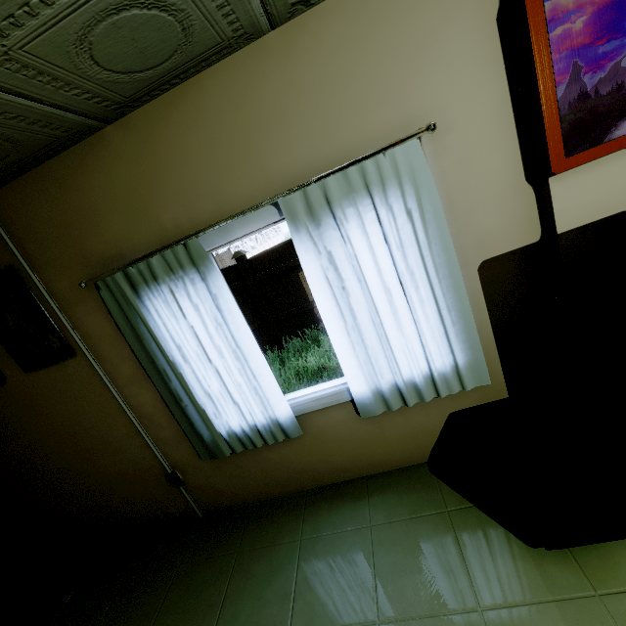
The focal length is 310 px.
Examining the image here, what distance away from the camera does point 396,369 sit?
2010mm

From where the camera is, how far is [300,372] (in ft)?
18.8

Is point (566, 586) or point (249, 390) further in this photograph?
point (249, 390)

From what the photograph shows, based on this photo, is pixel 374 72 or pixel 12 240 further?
pixel 12 240

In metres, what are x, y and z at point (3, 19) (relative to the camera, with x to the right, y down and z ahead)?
(-0.90, -0.86, 0.91)

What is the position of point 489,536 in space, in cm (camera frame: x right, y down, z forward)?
(98, 124, 174)

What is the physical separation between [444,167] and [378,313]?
2.83ft

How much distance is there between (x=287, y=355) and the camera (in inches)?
263

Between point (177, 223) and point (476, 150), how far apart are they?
1.70 m

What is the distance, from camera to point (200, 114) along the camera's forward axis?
5.46ft

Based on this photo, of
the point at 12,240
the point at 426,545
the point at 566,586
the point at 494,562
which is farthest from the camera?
the point at 12,240

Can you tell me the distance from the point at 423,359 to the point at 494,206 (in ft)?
3.17

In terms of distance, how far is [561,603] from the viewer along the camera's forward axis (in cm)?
140

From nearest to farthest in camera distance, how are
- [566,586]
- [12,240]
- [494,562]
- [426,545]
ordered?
[566,586] → [494,562] → [426,545] → [12,240]

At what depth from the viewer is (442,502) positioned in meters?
2.01

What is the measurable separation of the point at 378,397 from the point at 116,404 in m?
1.97

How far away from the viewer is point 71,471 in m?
2.70

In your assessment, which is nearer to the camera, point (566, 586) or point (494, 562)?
point (566, 586)

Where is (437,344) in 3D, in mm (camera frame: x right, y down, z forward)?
(772, 197, 1938)

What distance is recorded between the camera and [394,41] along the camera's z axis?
4.88 feet

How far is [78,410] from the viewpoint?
2.45 meters

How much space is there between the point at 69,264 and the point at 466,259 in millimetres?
2468

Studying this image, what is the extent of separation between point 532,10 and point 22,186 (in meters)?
2.75
